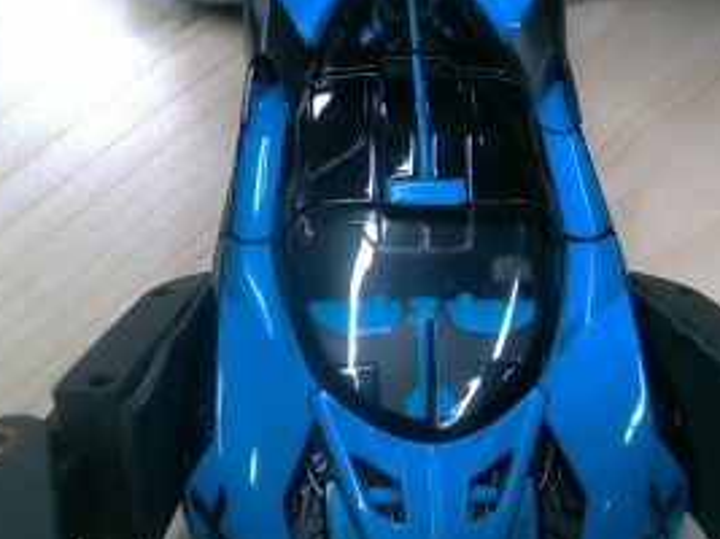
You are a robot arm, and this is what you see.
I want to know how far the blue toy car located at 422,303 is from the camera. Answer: 75 mm
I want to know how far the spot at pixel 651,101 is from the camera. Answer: 146 mm
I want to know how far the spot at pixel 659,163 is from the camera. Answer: 136 mm
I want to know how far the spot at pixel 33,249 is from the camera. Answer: 121 mm
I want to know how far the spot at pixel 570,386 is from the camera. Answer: 73 mm
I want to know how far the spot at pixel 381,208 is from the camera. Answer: 78 mm
